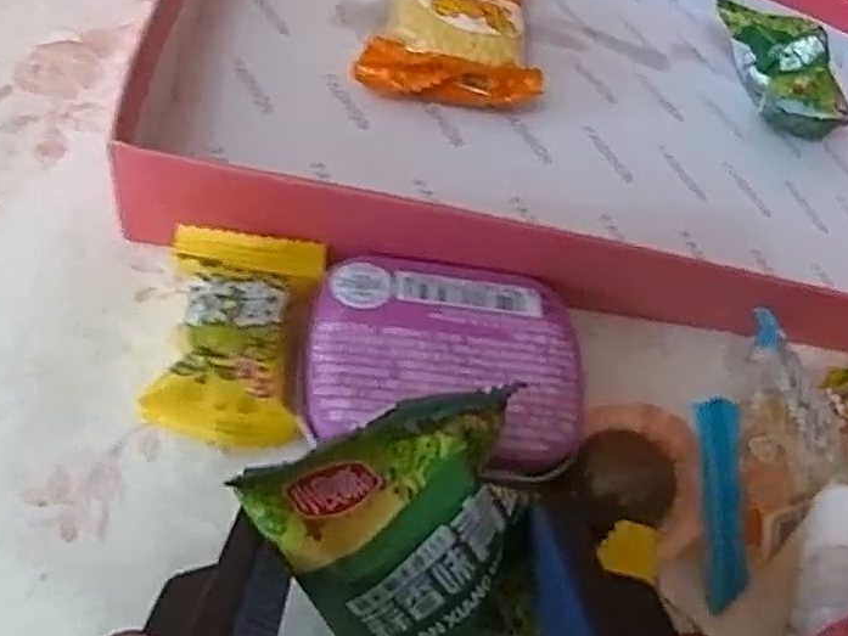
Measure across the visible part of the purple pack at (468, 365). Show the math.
Physical size ~ 6.1 cm
Endpoints: (308, 339), (582, 385)
Size in pixels = sqrt((582 - 308)**2 + (385 - 339)**2) = 278 px
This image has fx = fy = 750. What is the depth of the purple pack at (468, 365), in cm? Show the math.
Depth = focal length * physical size / size in pixels = 750 * 6.1 / 278 = 16.5 cm
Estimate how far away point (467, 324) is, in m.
0.164
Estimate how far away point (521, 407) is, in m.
0.155
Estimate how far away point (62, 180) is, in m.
0.181
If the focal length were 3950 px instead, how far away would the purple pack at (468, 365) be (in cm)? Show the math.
Depth = focal length * physical size / size in pixels = 3950 * 6.1 / 278 = 86.7 cm
